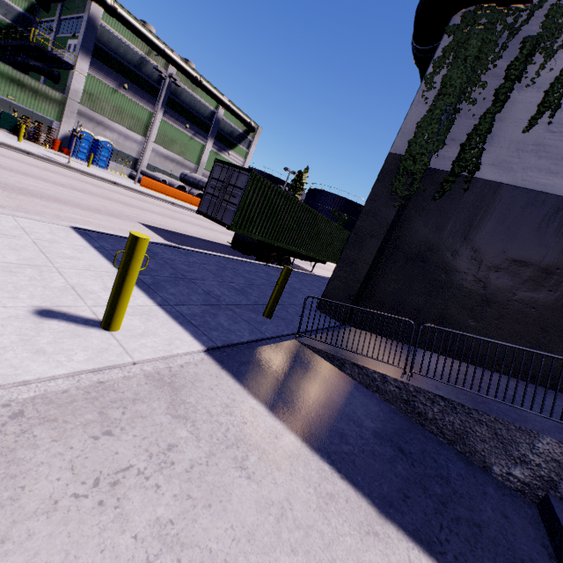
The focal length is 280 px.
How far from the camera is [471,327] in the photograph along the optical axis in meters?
6.97

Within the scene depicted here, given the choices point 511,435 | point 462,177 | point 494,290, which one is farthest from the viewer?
point 462,177

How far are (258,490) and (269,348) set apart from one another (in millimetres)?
2580

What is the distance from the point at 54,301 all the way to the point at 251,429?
282 cm

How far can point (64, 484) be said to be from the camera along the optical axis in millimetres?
1727

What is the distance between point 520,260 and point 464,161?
2814 millimetres

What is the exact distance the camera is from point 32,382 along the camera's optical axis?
228 centimetres

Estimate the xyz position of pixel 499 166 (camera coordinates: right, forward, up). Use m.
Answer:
(5.33, 6.89, 2.81)

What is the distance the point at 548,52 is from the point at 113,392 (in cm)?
1069

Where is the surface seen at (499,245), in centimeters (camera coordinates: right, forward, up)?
(525, 679, 86)

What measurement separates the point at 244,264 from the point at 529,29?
10.0 m

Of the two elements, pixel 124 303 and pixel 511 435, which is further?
pixel 511 435

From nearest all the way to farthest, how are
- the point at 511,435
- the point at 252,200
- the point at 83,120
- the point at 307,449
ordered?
the point at 307,449, the point at 511,435, the point at 252,200, the point at 83,120

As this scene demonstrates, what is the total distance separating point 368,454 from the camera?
10.5 ft

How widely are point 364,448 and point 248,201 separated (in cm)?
961

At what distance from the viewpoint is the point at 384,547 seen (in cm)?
220

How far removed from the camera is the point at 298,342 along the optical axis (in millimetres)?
5559

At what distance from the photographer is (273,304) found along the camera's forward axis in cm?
597

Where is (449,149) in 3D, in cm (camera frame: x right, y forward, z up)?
(448, 748, 352)

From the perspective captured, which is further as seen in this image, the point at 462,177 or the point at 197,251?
the point at 197,251

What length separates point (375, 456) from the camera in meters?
3.20

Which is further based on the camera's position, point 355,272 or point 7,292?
point 355,272

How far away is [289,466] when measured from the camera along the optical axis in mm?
2566
